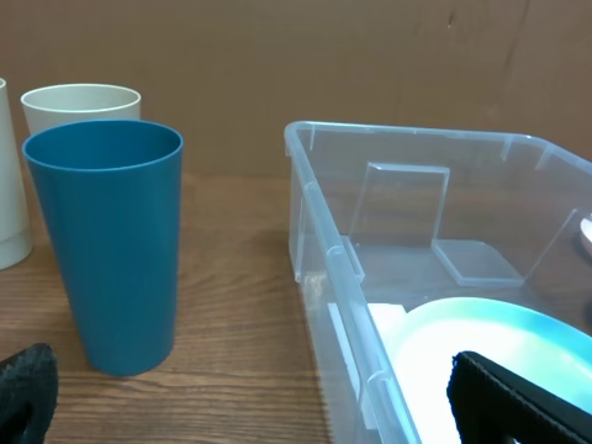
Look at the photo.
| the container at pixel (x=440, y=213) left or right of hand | right |
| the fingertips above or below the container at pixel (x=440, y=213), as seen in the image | below |
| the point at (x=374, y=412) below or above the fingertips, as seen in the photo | below |
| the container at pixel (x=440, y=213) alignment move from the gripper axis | right by 21.1 cm / down by 12.0 cm |
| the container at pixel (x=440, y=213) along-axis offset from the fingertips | 34.6 cm |
